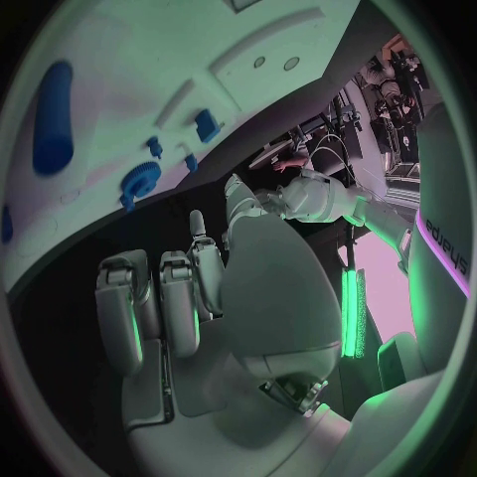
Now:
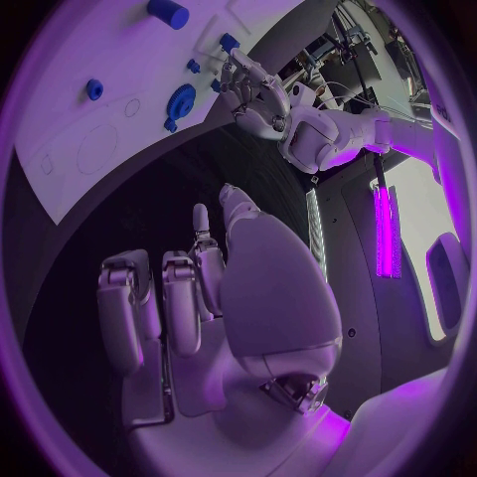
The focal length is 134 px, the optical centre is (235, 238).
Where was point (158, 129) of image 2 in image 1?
[113, 203]
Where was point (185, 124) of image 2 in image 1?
[150, 193]
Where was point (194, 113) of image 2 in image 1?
[162, 183]
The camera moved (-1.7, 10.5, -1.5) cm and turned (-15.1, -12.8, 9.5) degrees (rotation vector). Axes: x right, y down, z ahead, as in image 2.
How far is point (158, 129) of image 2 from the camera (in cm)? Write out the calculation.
In image 1: (113, 203)
Lens distortion: too large to triangulate
Depth by eye ~ 19.5 cm
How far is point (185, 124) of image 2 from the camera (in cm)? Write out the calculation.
In image 1: (150, 193)
Lens distortion: too large to triangulate
Depth by eye ~ 26.5 cm
